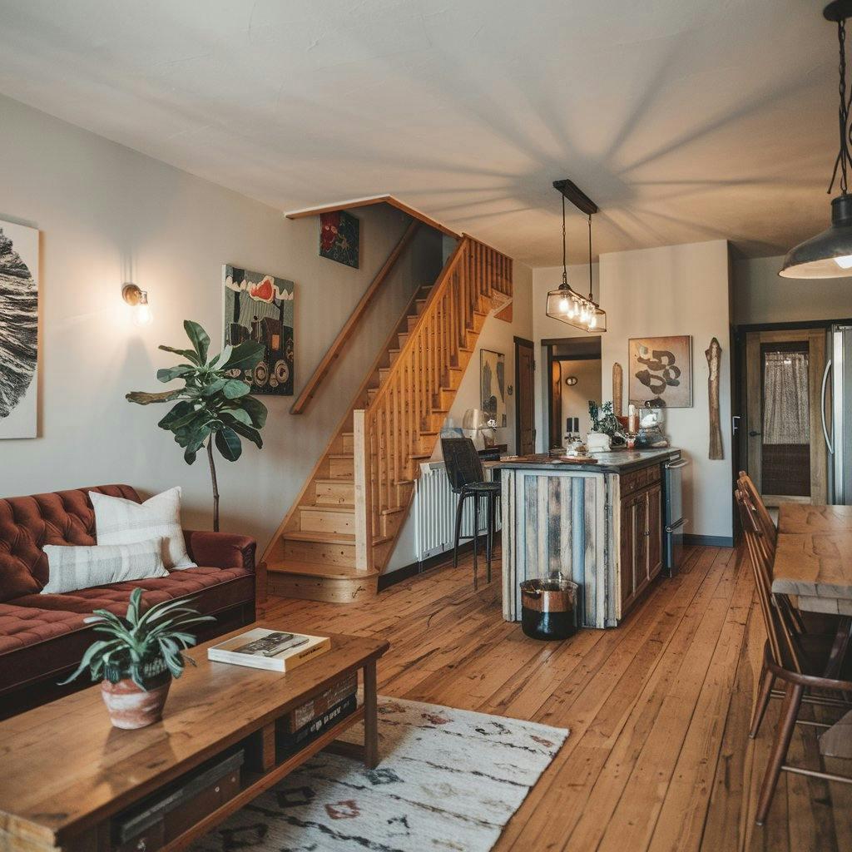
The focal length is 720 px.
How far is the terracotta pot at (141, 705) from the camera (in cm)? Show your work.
Edge pixels: (101, 683), (171, 683)
True size ≈ 17.9 cm
Size in pixels = 171 − 101 = 70 px
Depth = focal length × true size ÷ size in pixels = 720 × 17.9 ÷ 70 = 184.1 cm
